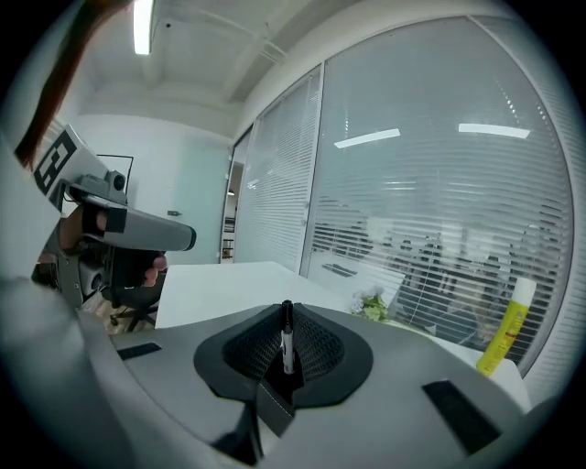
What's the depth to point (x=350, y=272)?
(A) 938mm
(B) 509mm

B

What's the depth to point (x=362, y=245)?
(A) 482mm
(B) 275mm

A

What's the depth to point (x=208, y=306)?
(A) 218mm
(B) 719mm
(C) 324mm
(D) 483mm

C

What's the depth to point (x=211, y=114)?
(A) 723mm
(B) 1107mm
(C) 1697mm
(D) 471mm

C

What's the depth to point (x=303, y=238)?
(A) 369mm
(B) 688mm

B

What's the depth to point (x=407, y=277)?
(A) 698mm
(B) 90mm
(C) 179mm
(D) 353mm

D

